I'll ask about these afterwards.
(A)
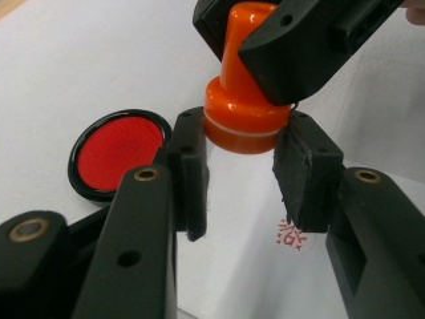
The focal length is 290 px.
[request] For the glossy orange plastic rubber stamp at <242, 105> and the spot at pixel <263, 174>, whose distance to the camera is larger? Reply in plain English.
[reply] The spot at pixel <263, 174>, it's more distant.
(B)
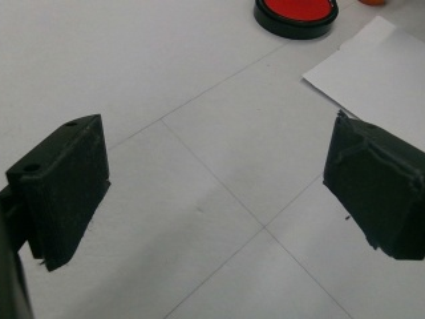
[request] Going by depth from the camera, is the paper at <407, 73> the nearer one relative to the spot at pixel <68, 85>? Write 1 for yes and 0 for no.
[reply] 0
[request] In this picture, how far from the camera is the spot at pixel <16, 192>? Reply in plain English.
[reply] Roughly 7 centimeters from the viewpoint.
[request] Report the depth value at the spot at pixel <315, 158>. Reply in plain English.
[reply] Close to 18 centimeters.
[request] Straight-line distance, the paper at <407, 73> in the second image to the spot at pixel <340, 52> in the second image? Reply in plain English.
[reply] Best guess: 5 centimeters.
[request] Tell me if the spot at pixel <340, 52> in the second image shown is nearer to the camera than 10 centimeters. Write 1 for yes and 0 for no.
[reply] 0
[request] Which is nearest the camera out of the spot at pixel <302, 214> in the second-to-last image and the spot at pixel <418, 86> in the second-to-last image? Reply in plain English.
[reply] Pretty sure it's the spot at pixel <302, 214> in the second-to-last image.
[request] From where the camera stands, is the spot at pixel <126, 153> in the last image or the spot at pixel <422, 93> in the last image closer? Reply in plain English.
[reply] Looks like the spot at pixel <126, 153> in the last image.
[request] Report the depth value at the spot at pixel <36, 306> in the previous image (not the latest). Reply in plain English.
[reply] I'd estimate 5 centimeters.
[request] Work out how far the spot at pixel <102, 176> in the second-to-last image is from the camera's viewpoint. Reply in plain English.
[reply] Around 17 centimeters.
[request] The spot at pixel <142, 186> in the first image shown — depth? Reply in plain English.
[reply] I'd say 7 centimeters.
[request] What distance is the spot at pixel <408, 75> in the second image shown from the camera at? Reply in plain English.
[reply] 22 centimeters from the camera.
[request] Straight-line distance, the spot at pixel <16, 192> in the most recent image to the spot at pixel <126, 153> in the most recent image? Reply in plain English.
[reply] The distance is about 10 centimeters.
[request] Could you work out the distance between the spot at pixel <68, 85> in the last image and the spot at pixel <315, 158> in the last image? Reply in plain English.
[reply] I get 17 centimeters.
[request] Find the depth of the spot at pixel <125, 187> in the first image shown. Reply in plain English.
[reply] Roughly 7 centimeters from the viewpoint.
